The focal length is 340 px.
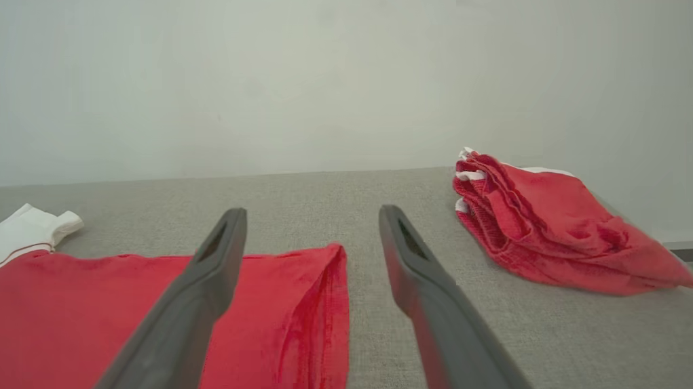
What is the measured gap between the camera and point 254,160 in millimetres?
641

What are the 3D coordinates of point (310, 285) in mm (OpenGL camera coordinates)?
(-27, -70, -252)

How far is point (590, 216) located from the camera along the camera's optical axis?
313 mm

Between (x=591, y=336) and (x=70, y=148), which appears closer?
(x=591, y=336)

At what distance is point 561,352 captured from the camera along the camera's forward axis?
218 millimetres

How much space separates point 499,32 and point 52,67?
760mm

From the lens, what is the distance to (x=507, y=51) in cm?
55.9

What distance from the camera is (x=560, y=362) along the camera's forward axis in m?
0.211

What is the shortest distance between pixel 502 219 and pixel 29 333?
0.371m

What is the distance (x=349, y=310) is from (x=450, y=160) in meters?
0.470

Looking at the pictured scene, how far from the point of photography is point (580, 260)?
10.18 inches

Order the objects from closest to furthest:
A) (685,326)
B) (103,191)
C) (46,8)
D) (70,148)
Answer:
(685,326)
(103,191)
(46,8)
(70,148)

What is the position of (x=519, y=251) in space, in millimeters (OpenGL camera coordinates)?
(136, -45, -266)

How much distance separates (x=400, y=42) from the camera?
21.65 inches

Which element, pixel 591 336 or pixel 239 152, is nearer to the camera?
pixel 591 336

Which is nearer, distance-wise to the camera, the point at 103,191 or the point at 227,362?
the point at 227,362

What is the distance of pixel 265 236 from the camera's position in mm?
320

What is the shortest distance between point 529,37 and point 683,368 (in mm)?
502

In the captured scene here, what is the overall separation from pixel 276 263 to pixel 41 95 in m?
0.630

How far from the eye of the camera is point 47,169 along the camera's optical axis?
0.639 meters

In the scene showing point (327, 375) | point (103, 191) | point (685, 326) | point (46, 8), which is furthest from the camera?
point (46, 8)

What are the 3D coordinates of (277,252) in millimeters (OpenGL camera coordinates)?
(-63, -53, -298)

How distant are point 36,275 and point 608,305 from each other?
1.511 feet
